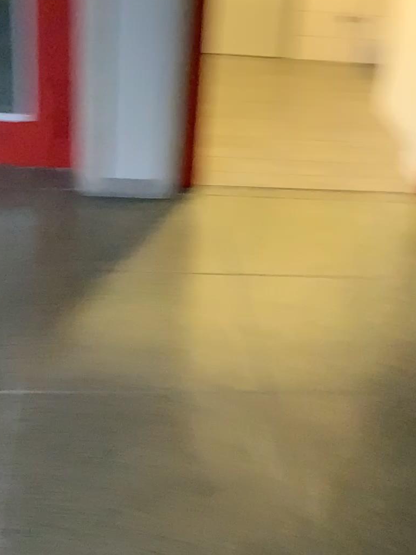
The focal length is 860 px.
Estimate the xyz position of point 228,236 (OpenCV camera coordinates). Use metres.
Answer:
(0.08, -0.15, 3.17)

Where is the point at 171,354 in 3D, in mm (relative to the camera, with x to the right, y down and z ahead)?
(-102, 216, 2426)

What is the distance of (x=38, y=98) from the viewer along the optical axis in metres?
3.47

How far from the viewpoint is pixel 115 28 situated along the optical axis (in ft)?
10.3

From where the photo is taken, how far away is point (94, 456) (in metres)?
2.01

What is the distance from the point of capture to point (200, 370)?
93.1 inches

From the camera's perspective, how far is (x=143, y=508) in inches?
73.5

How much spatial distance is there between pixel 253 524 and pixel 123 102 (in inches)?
74.5

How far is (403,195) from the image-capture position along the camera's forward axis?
369 cm

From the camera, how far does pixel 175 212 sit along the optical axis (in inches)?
131

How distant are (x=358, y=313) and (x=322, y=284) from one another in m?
0.20

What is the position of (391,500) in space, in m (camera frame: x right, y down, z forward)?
(0.42, 0.51, 1.96)

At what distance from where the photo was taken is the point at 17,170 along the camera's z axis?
3541 millimetres

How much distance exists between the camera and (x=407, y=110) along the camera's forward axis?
14.1ft

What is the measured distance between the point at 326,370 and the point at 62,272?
3.07ft
